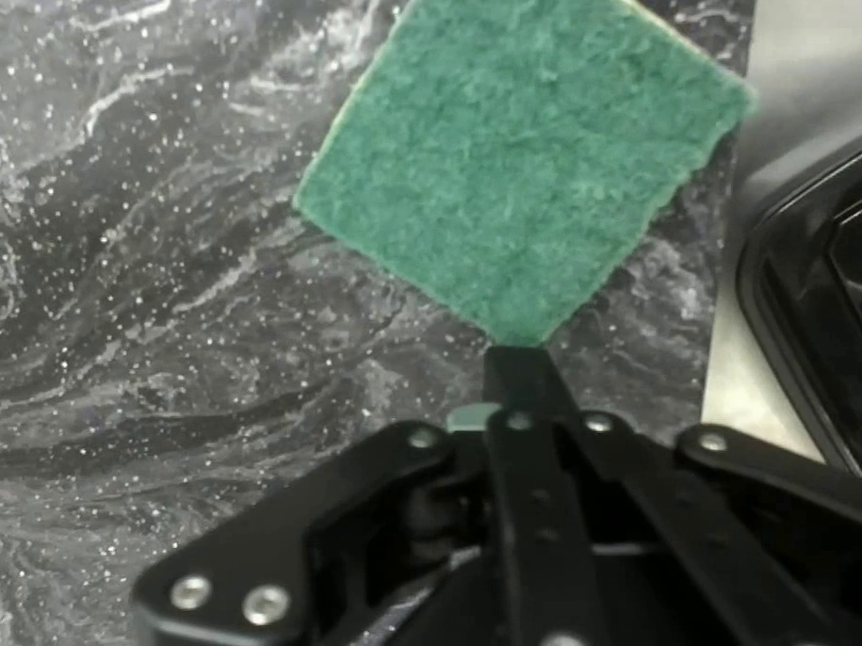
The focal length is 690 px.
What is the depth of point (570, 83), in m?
0.152
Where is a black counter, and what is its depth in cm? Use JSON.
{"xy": [32, 345], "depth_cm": 21.3}
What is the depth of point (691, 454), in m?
0.118
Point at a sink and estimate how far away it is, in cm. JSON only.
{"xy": [747, 392], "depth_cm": 30.7}
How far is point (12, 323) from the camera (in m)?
0.210
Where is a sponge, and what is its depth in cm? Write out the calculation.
Pixel: (521, 157)
Edge pixels: (382, 46), (652, 221)
Apparent size = √((652 − 382)² + (221 − 46)²) = 322 px
Real size ≈ 7.4 cm
Depth = focal length × real size ÷ apparent size = 690 × 7.4 ÷ 322 = 15.9 cm
